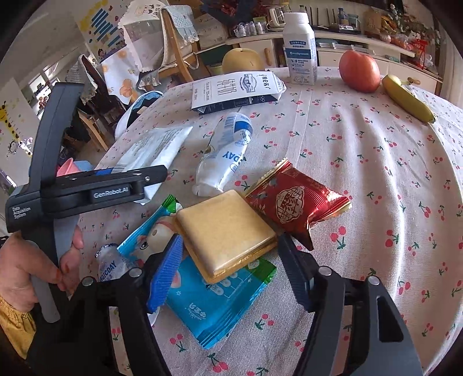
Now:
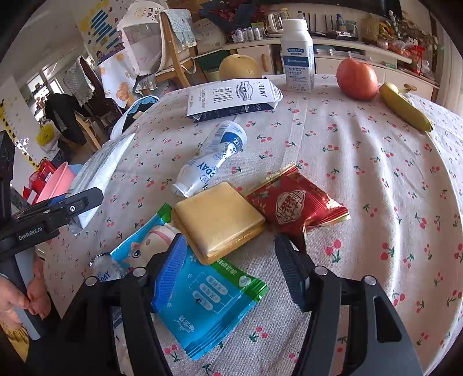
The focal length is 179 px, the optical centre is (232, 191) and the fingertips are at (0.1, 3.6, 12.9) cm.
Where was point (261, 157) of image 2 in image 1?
[266, 146]
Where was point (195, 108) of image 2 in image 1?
[199, 100]
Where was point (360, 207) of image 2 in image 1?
[364, 194]
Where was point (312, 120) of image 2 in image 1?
[315, 111]
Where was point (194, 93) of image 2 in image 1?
[198, 86]
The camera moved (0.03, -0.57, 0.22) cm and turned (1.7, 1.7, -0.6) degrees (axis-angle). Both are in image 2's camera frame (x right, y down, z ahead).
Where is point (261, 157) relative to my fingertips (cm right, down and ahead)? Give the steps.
Same point in image 1: (266, 146)
Lens distortion: small
Corrected for the turn = (266, 146) rotated by (-1.7, -1.7, 0.6) degrees = (261, 152)
Parallax in y = 152 - 157 = -5 px, too small to triangulate
Depth ≈ 18.4 cm
Right of the camera = (x - centre x) · depth / focal length = (261 - 232) · 18.4 / 179 = 3.0 cm
Down from the camera = (y - centre y) · depth / focal length = (157 - 191) · 18.4 / 179 = -3.5 cm
From the fingertips = (right, down, depth) - fingertips = (3.0, -3.5, 18.4) - (0.1, 3.6, 12.9) = (2.9, -7.1, 5.5) cm
Between the fingers? no
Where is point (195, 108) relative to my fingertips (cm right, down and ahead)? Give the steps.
Same point in image 1: (199, 100)
Lens distortion: too large to triangulate
Depth ≈ 24.3 cm
Right of the camera ≈ -5.6 cm
Down from the camera ≈ -12.5 cm
From the fingertips = (right, down, depth) - fingertips = (-5.6, -12.5, 24.3) - (0.1, 3.6, 12.9) = (-5.7, -16.1, 11.4) cm
Between the fingers? no
